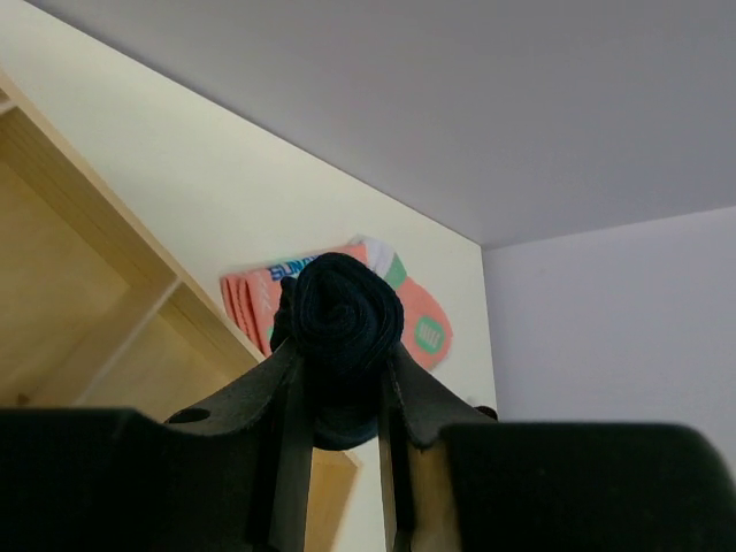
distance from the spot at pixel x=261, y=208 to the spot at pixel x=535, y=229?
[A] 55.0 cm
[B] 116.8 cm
A
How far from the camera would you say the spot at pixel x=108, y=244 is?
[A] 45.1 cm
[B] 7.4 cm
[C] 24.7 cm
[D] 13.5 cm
C
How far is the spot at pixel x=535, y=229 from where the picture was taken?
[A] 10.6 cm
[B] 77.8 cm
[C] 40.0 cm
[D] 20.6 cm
B
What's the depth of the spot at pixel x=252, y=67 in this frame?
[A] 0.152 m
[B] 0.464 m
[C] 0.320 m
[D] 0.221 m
C
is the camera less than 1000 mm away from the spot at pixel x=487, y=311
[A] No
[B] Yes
B
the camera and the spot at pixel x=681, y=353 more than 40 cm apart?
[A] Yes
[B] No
A
